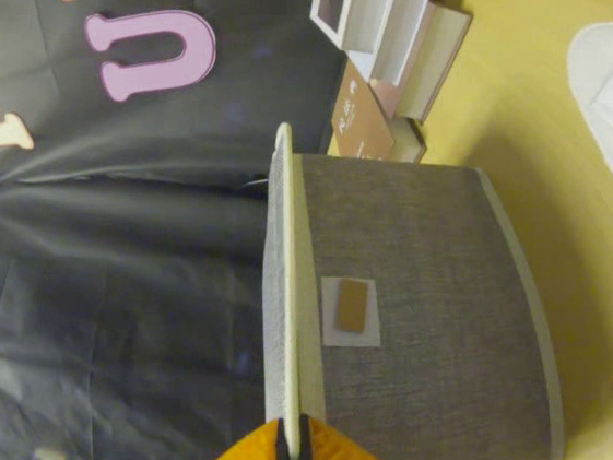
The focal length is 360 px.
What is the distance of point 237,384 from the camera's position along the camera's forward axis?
79.2 cm

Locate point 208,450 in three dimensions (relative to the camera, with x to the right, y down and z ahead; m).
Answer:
(-0.238, 0.601, 0.684)

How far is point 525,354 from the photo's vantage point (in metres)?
0.181

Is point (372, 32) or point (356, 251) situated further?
point (372, 32)

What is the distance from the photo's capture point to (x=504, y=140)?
0.267 m

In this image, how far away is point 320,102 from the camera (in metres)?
0.909

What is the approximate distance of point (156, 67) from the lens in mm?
781

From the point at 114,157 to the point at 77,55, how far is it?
46.3 cm

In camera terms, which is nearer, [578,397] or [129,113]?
[578,397]

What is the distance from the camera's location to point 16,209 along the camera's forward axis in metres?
1.063

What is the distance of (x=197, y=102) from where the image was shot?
35.49 inches

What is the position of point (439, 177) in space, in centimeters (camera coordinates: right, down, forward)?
(10.2, -4.9, 26.2)

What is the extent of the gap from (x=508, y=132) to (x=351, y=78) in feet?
1.218

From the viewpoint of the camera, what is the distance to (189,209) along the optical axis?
1.069 m

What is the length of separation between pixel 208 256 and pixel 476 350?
0.908 metres

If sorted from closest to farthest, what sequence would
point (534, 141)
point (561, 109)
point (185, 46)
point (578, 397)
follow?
1. point (578, 397)
2. point (561, 109)
3. point (534, 141)
4. point (185, 46)

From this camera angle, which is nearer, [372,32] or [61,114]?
[372,32]

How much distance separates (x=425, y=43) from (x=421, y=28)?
0.063ft

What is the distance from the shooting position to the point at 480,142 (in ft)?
0.992

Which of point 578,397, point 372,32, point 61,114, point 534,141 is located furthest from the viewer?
point 61,114

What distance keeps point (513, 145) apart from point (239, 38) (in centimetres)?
72.4

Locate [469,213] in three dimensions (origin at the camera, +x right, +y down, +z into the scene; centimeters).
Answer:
(11.8, -1.7, 24.4)

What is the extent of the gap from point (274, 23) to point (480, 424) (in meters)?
0.879
